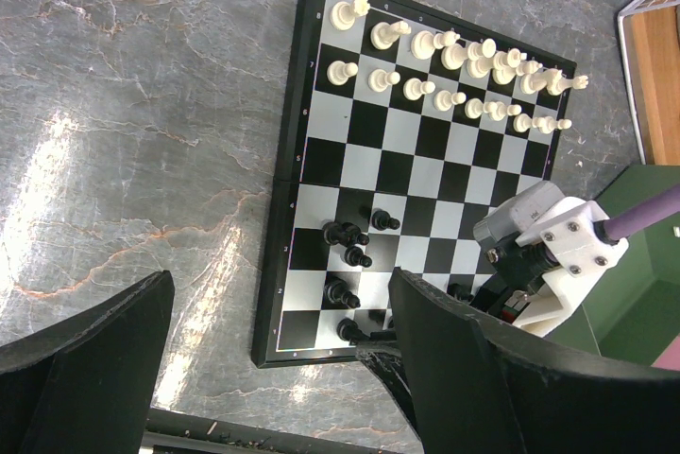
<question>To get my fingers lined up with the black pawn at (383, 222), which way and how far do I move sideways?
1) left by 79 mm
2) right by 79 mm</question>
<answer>2)</answer>
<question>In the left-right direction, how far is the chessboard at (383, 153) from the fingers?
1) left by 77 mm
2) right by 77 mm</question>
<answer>2)</answer>
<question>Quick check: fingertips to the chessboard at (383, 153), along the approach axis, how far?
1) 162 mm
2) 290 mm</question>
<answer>1)</answer>
